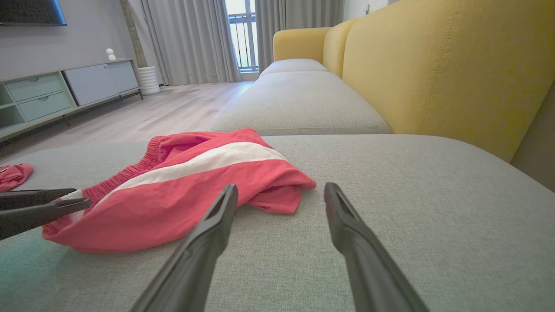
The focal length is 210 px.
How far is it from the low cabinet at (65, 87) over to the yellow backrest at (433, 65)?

The distance is about 2.645 metres.

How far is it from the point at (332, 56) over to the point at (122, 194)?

The distance is about 1.963 metres.

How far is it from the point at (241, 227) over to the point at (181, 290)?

The distance is about 0.167 metres.

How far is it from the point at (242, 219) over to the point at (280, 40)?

The distance is about 2.796 metres.

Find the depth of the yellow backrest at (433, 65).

Depth: 0.483 metres.

